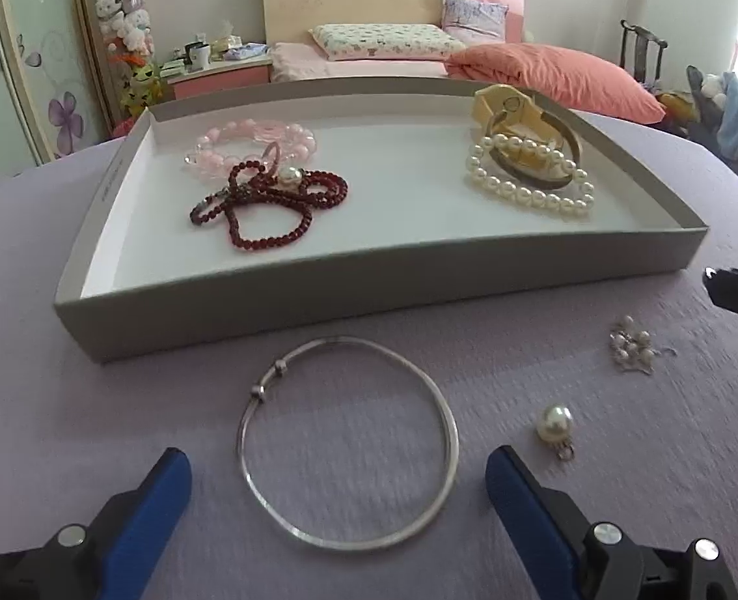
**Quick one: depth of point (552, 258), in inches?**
6.0 inches

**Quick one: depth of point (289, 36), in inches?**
66.1 inches

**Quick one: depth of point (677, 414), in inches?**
5.1 inches

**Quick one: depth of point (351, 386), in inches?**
5.2 inches

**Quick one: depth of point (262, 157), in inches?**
8.5 inches

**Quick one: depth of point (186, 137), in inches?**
10.0 inches

